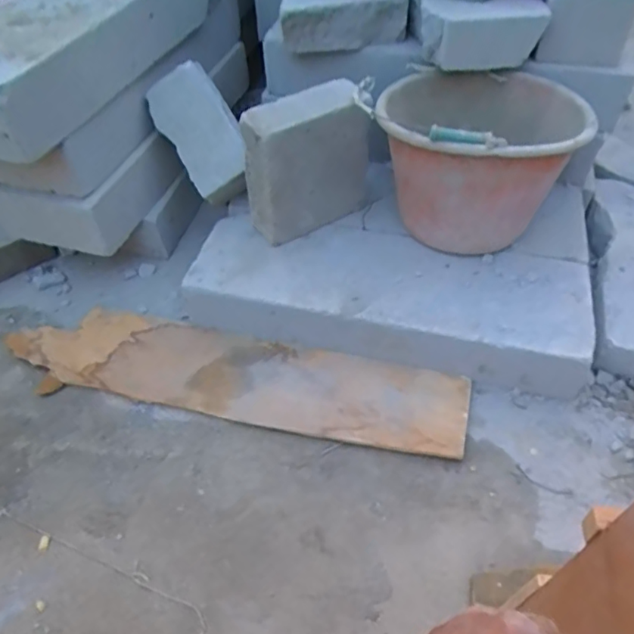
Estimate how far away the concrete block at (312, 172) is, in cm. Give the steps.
Endpoints: (301, 91), (301, 236)
True size ≈ 22.7 cm
Size in pixels = 236 - 91 = 145 px
Focal length ≈ 540 px
Distance = focal length · true size / size in pixels = 540 · 22.7 / 145 = 84.5 cm
